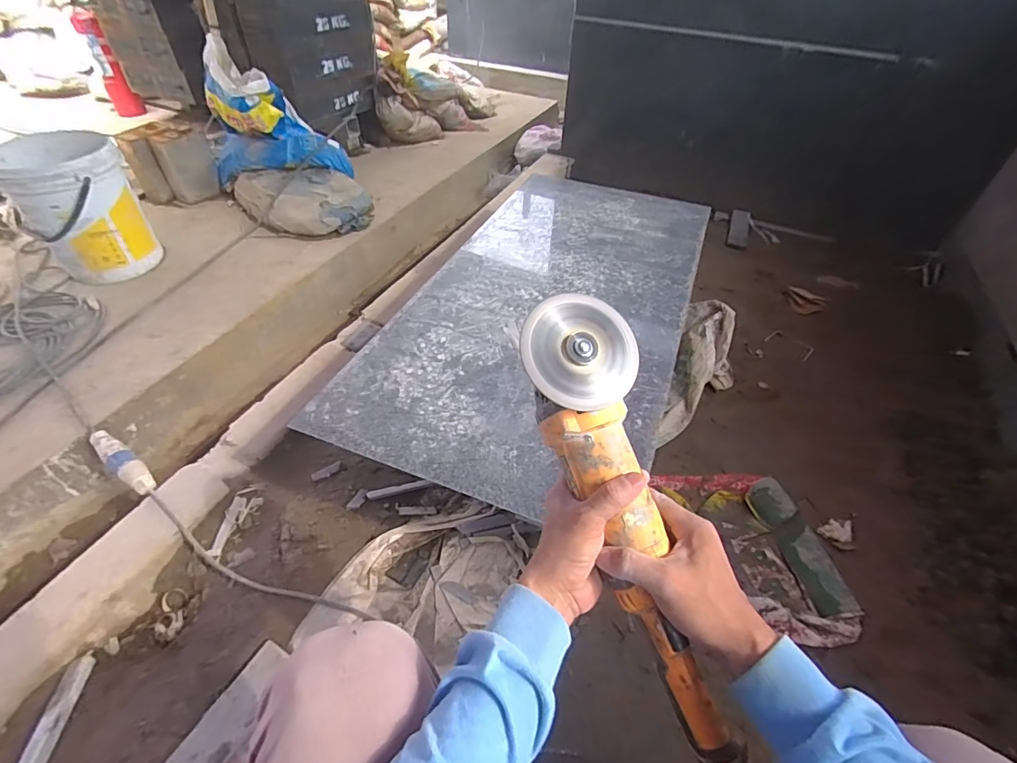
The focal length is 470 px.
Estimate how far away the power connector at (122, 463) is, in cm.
101.4
